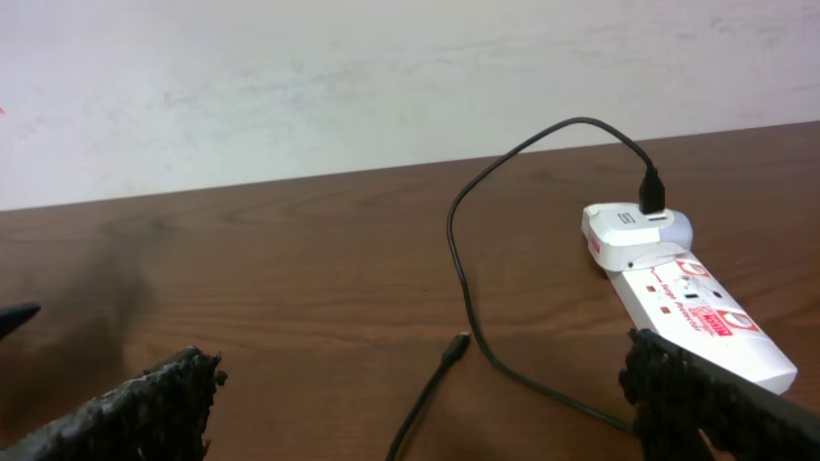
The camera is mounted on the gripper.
The distance from the fingertips to the white adapter at pixel 679,305 is 26.4 centimeters.
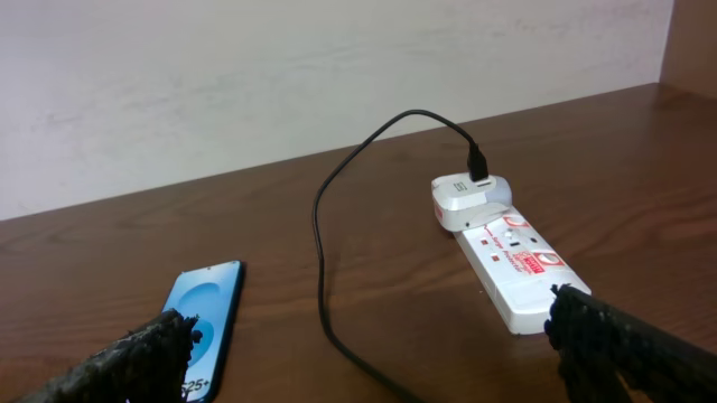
The distance from the fingertips to the phone is 29.9 centimeters.
